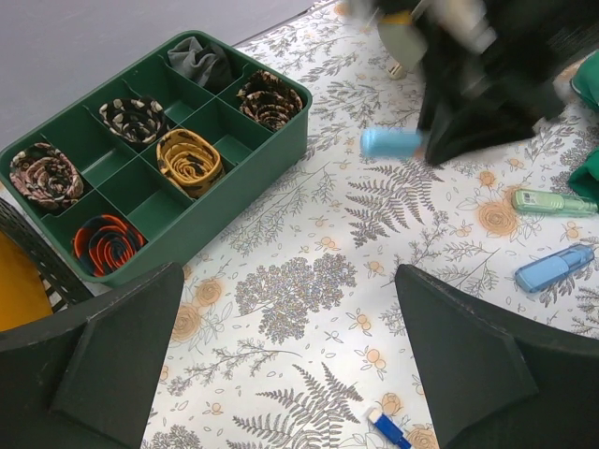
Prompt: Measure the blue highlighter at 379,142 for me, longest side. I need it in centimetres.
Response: 5.0

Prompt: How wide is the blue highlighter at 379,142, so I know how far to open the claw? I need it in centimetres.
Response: 2.2

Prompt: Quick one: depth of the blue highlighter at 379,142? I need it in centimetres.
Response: 28.2

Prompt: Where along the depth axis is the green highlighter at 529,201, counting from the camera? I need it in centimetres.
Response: 40.5

